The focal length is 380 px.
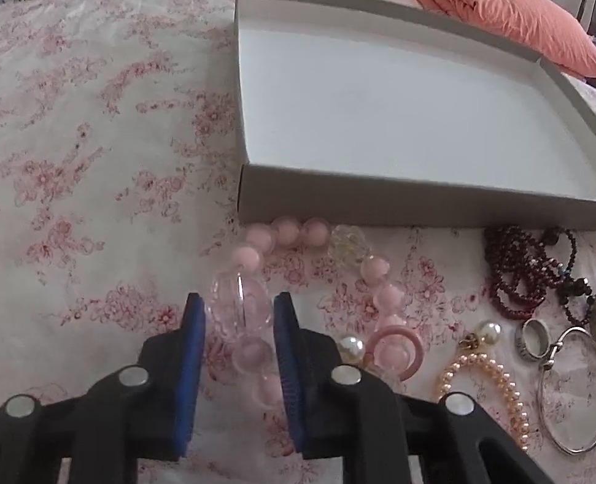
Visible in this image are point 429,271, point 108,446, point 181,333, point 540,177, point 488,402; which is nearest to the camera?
point 108,446

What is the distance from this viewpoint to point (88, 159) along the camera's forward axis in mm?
160

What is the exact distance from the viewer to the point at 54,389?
10.5 centimetres

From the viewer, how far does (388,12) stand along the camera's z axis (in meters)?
0.273

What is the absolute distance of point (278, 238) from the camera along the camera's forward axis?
6.24 inches

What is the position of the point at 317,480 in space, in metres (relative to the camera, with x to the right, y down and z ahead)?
(0.010, 0.082, 0.111)

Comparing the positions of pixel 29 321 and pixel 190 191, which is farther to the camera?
pixel 190 191

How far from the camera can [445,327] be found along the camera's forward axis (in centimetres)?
15.2

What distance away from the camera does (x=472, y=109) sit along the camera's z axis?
0.252m

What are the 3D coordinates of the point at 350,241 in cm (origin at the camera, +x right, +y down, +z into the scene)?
(2.3, 0.0, 16.3)

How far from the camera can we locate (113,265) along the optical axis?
0.136m

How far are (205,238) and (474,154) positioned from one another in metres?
0.176

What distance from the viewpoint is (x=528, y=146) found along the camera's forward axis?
0.804 feet

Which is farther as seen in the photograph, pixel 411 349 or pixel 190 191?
pixel 190 191

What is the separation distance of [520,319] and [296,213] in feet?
0.406

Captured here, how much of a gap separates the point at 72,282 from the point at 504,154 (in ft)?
0.870

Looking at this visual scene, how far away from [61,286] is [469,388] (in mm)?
171

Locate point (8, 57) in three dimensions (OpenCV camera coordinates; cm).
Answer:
(-21.4, -13.8, 19.5)

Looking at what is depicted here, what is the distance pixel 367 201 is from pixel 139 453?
4.89 inches

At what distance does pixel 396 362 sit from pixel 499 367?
0.053 meters

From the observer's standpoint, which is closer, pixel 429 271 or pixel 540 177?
pixel 429 271

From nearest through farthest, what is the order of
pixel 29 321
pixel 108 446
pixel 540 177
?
pixel 108 446
pixel 29 321
pixel 540 177

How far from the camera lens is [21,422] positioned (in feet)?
0.167
